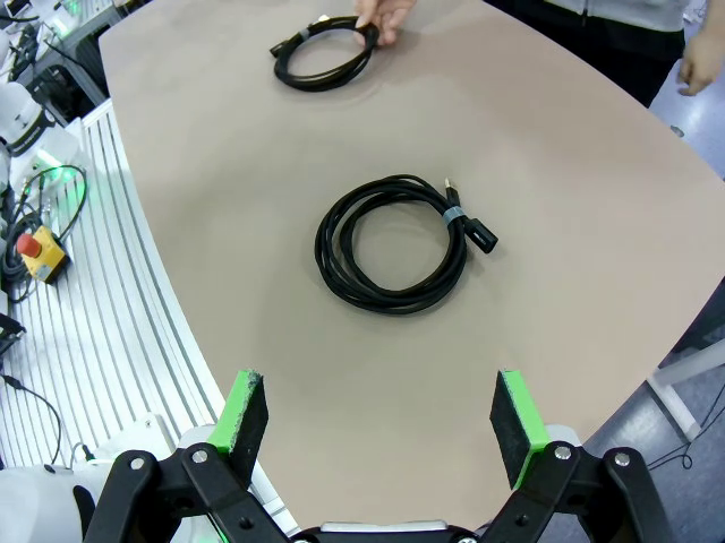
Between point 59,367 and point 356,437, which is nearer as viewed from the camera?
point 356,437

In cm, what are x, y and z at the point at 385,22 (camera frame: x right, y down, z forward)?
(2.9, -35.2, 48.0)

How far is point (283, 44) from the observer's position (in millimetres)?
514

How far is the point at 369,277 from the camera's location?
371 millimetres

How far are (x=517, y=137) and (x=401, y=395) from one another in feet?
0.984

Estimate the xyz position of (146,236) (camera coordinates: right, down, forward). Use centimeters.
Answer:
(-36.6, -7.3, 62.1)

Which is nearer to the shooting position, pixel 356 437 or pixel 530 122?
pixel 356 437

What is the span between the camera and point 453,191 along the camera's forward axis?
1.253 ft

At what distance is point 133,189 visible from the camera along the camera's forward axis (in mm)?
675

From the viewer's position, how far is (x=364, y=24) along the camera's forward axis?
0.476 m

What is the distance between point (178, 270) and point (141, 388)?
9.22 inches

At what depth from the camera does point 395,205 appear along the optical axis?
1.305 ft

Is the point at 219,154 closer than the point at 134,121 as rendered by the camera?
Yes

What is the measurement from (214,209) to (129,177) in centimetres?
41.1

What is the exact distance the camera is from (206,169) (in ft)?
1.507

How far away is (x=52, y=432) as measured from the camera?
0.506 m

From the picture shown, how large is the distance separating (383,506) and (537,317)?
0.669 ft
